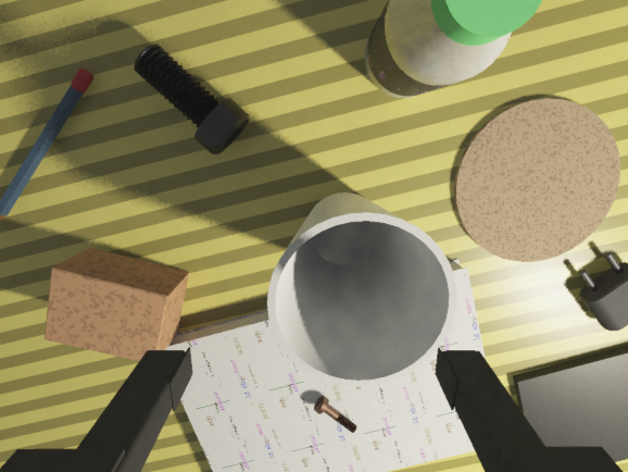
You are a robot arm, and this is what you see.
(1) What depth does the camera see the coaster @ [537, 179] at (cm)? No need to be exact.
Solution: 24 cm
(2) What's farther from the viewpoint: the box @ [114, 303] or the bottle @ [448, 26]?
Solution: the box
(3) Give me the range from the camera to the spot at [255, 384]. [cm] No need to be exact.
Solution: 26 cm
